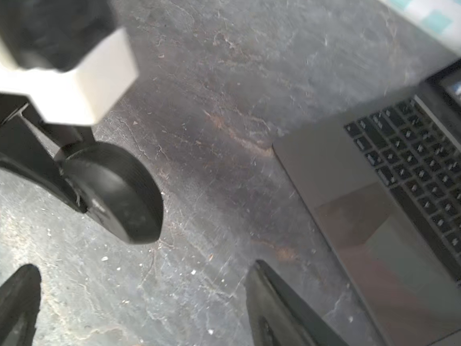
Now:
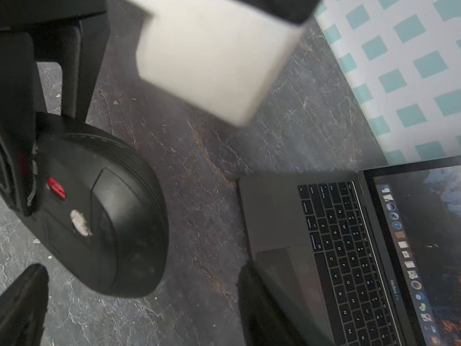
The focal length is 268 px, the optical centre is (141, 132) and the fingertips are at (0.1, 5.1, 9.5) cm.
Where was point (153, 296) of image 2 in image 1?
[219, 279]
